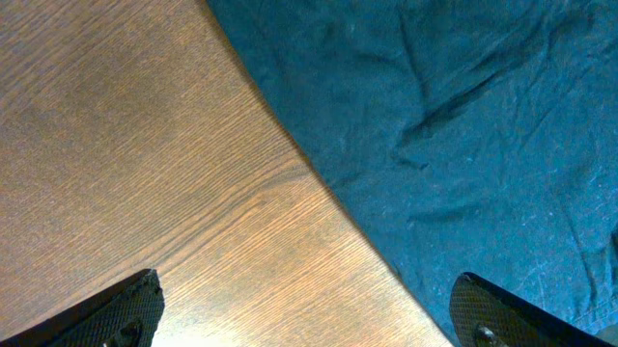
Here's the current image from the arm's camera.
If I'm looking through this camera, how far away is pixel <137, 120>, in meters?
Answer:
0.246 m
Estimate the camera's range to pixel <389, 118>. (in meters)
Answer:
0.241 m
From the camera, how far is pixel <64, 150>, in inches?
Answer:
9.8 in
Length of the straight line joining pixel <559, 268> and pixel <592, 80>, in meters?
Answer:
0.161 m
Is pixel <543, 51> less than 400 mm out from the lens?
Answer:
Yes
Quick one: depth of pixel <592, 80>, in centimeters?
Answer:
23.5 cm
